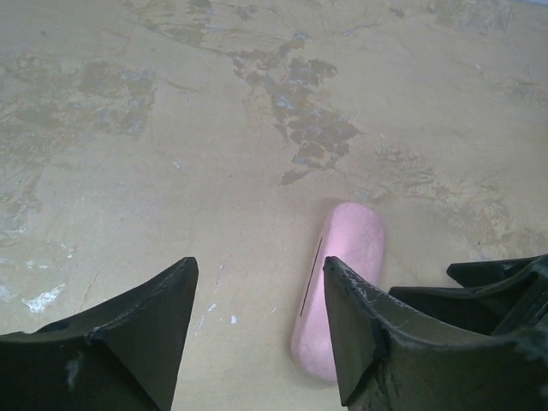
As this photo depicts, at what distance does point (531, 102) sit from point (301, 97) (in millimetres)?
340

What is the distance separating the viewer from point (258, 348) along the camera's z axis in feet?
0.962

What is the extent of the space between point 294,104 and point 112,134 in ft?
0.634

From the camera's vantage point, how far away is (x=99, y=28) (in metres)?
0.355

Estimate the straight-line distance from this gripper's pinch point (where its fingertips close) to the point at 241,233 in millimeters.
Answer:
175

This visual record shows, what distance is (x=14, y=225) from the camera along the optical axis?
11.07 inches

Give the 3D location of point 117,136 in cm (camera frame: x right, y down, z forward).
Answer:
(-15.7, -7.0, 32.3)

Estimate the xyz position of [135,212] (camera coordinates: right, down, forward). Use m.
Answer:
(-0.131, 0.004, 0.306)

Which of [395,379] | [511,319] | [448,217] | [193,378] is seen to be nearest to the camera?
[395,379]

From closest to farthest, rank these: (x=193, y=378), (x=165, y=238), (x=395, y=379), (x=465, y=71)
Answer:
(x=395, y=379) < (x=193, y=378) < (x=165, y=238) < (x=465, y=71)

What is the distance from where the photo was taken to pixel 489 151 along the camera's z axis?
42.0cm

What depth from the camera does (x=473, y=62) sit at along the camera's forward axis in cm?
46.4

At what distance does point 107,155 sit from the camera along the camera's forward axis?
31.6cm

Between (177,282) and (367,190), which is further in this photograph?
(367,190)

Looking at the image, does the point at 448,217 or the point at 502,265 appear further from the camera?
the point at 448,217

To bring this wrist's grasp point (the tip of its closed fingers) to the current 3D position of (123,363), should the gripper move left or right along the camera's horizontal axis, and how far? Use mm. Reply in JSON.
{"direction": "left", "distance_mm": 28}

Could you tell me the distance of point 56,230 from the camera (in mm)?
287

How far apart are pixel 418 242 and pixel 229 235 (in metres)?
0.202

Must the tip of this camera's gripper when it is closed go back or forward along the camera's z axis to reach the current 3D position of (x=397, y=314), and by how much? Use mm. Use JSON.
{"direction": "back", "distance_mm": 60}

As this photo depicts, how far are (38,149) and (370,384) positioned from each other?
0.344 m

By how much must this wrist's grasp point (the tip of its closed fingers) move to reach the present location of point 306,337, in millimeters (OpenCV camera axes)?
(32, 85, 134)

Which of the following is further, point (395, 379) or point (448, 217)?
point (448, 217)

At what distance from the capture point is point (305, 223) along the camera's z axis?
0.338 meters

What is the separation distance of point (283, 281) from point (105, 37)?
0.319 m

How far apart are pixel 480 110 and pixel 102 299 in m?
0.492

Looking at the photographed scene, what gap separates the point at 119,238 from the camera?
0.296 metres

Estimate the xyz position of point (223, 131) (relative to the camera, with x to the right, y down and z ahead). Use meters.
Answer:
(-0.057, -0.081, 0.349)
